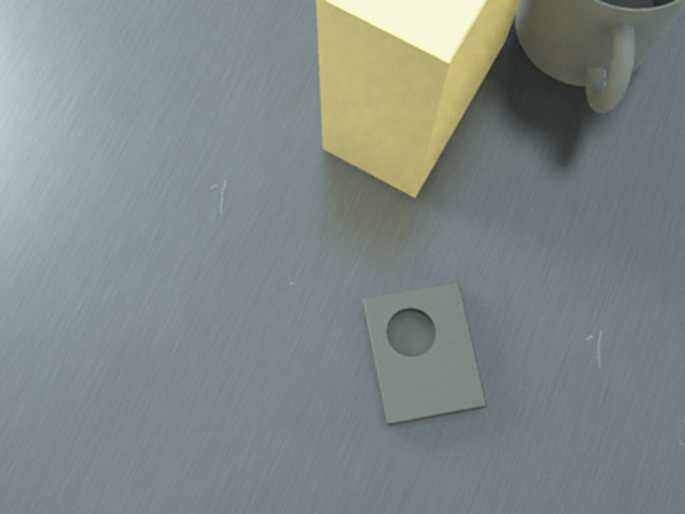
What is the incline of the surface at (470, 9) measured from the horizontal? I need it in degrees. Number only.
1

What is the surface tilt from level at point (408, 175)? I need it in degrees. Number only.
90

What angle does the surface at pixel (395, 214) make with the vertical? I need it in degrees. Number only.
90

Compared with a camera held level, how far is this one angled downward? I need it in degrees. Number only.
75

